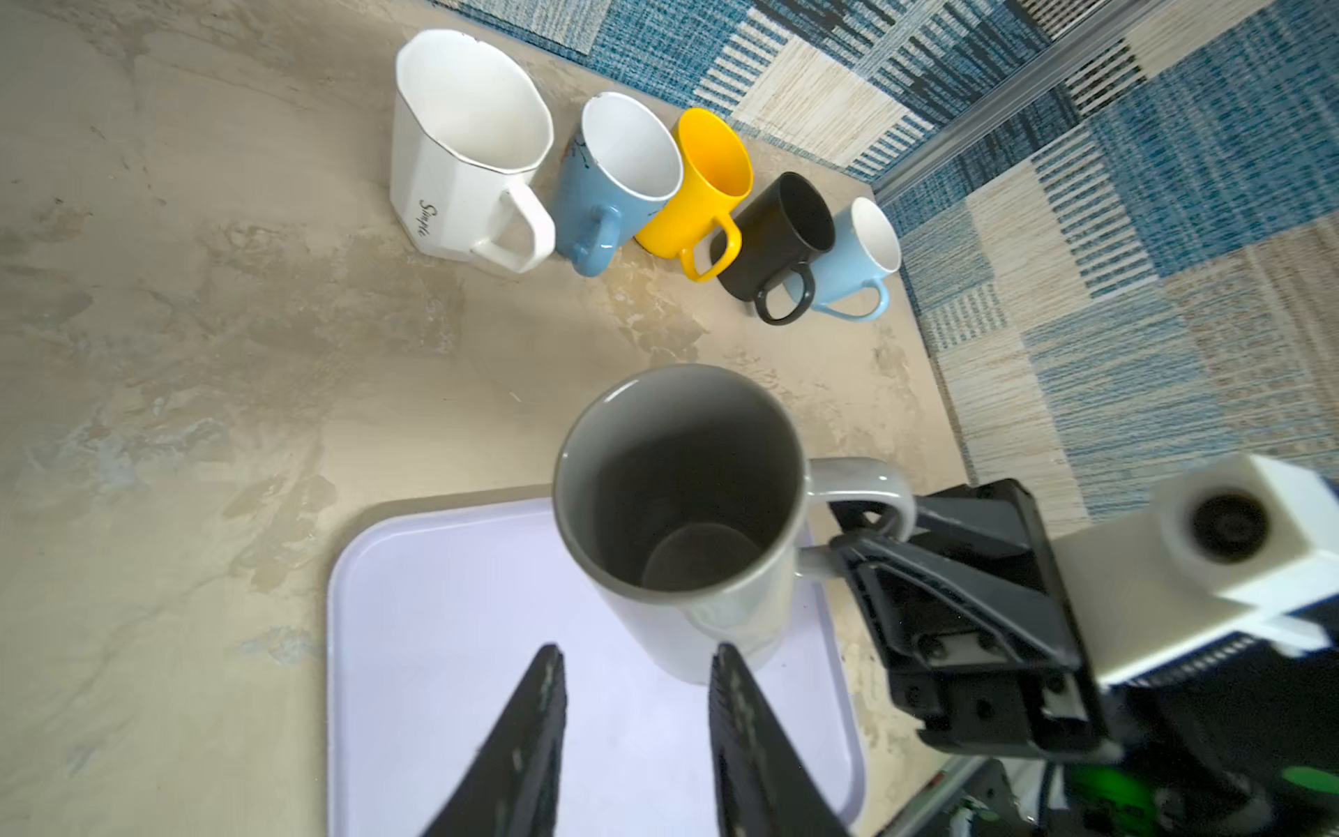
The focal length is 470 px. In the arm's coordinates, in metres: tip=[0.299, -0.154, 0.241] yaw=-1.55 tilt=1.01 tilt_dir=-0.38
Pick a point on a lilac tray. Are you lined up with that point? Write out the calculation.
Lilac tray: pixel (457, 588)
Spot straight below the gripper: (441, 646)
Error right in the image ≈ 0.004 m
Error up in the image ≈ 0.029 m
Image right, in the arm's axes = (cos(yaw), sin(yaw)) = (cos(-1.55), sin(-1.55)) = (0.021, -1.000)
Image up, in the arm's axes = (-sin(yaw), cos(yaw)) = (1.000, 0.021)
Move = error right × image right + error up × image up = 0.004 × (0.021, -1.000) + 0.029 × (1.000, 0.021) = (0.029, -0.003) m
New position = tip + move = (0.299, -0.154) + (0.029, -0.003) = (0.328, -0.157) m
Length of the move = √(0.029² + (-0.003)²) = 0.029 m
Lined up (within 0.02 m)? 0.029 ≥ 0.02, so no
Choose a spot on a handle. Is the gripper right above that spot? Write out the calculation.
Handle: pixel (518, 263)
Spot straight below the gripper: (441, 646)
Error right in the image ≈ -0.003 m
Error up in the image ≈ 0.200 m
Image right, in the arm's axes = (cos(yaw), sin(yaw)) = (cos(-1.55), sin(-1.55)) = (0.021, -1.000)
Image up, in the arm's axes = (-sin(yaw), cos(yaw)) = (1.000, 0.021)
Move = error right × image right + error up × image up = -0.003 × (0.021, -1.000) + 0.200 × (1.000, 0.021) = (0.200, 0.007) m
New position = tip + move = (0.299, -0.154) + (0.200, 0.007) = (0.499, -0.147) m
Length of the move = √(0.200² + 0.007²) = 0.200 m
Lined up (within 0.02 m)? 0.200 ≥ 0.02, so no
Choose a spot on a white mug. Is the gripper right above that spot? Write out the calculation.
White mug: pixel (471, 137)
Spot straight below the gripper: (441, 646)
Error right in the image ≈ -0.042 m (measured in the arm's xy plane; from this camera angle, the point appears right of the landing spot)
Error up in the image ≈ 0.273 m
Image right, in the arm's axes = (cos(yaw), sin(yaw)) = (cos(-1.55), sin(-1.55)) = (0.021, -1.000)
Image up, in the arm's axes = (-sin(yaw), cos(yaw)) = (1.000, 0.021)
Move = error right × image right + error up × image up = -0.042 × (0.021, -1.000) + 0.273 × (1.000, 0.021) = (0.272, 0.048) m
New position = tip + move = (0.299, -0.154) + (0.272, 0.048) = (0.571, -0.106) m
Length of the move = √(0.272² + 0.048²) = 0.276 m
Lined up (within 0.02 m)? 0.276 ≥ 0.02, so no
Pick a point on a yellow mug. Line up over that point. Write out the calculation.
Yellow mug: pixel (671, 228)
Spot straight below the gripper: (441, 646)
Error right in the image ≈ 0.124 m
Error up in the image ≈ 0.301 m
Image right, in the arm's axes = (cos(yaw), sin(yaw)) = (cos(-1.55), sin(-1.55)) = (0.021, -1.000)
Image up, in the arm's axes = (-sin(yaw), cos(yaw)) = (1.000, 0.021)
Move = error right × image right + error up × image up = 0.124 × (0.021, -1.000) + 0.301 × (1.000, 0.021) = (0.304, -0.118) m
New position = tip + move = (0.299, -0.154) + (0.304, -0.118) = (0.603, -0.272) m
Length of the move = √(0.304² + (-0.118)²) = 0.326 m
Lined up to begin with (within 0.02 m)? 0.326 ≥ 0.02, so no
